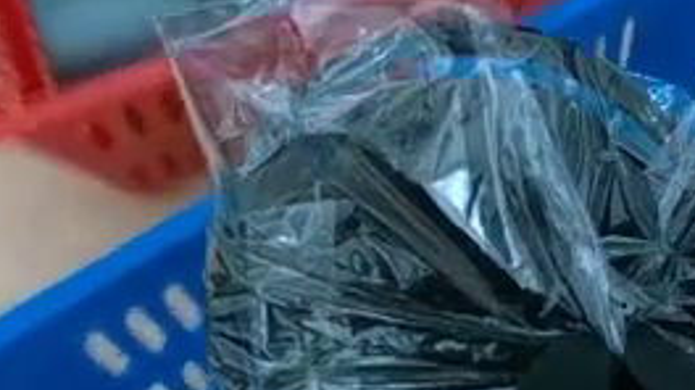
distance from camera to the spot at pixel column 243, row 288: 11.5 centimeters.
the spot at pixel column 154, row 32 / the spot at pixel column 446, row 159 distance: 8.8 centimeters.
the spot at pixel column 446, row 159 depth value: 10.7 centimeters.
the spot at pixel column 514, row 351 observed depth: 10.0 centimeters.
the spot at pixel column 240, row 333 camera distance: 11.4 centimeters.
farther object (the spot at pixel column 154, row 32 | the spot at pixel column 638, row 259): The spot at pixel column 154, row 32.
